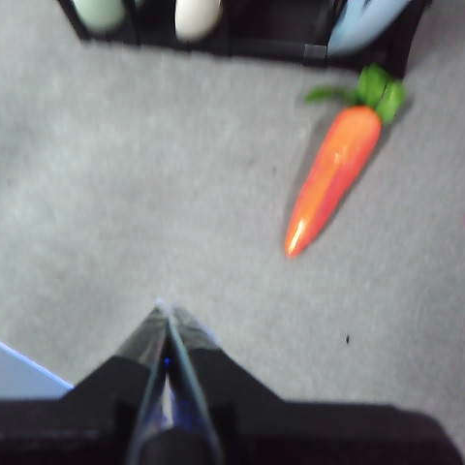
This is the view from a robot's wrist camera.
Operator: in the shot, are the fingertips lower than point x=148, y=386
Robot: No.
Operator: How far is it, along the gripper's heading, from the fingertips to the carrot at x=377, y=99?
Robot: 0.281 metres in the pointing direction.
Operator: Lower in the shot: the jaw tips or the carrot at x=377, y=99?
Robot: In the shot, the jaw tips appear lower than the carrot at x=377, y=99.
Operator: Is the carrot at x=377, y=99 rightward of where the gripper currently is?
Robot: yes
